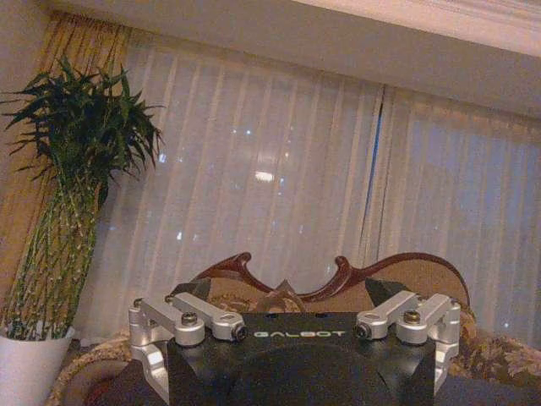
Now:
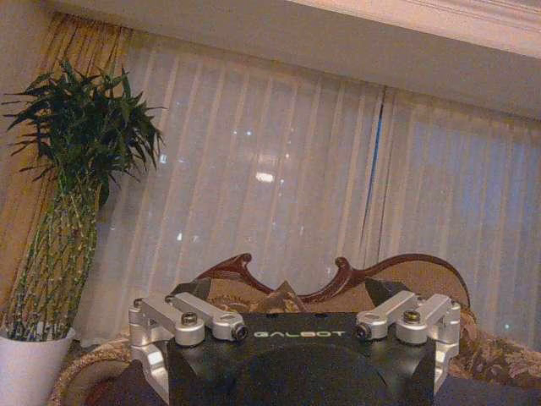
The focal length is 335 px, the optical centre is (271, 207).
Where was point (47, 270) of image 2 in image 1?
[47, 269]
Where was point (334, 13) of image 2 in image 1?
[333, 12]
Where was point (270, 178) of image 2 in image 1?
[270, 177]
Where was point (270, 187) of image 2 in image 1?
[270, 186]
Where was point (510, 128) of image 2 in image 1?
[511, 127]
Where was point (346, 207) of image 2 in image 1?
[345, 206]
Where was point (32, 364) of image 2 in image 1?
[31, 363]
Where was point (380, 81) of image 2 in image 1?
[380, 80]
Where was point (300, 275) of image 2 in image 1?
[300, 274]
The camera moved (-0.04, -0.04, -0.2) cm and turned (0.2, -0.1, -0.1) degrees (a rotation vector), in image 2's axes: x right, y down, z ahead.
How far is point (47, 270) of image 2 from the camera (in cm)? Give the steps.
In image 1: (47, 269)
Lens distortion: small
Without the rotation = (47, 269) rotated by (-0.2, 0.1, 0.1) degrees = (48, 270)
Parallax in x = 48 - 47 = 1 px, too small to triangulate
Depth ~ 172.8 cm
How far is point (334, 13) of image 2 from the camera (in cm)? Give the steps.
In image 1: (333, 12)
Lens distortion: small
Without the rotation = (333, 12) rotated by (-0.2, 0.1, 0.1) degrees = (334, 14)
Parallax in y = 14 - 13 = 1 px, too small to triangulate
Depth ~ 181.9 cm
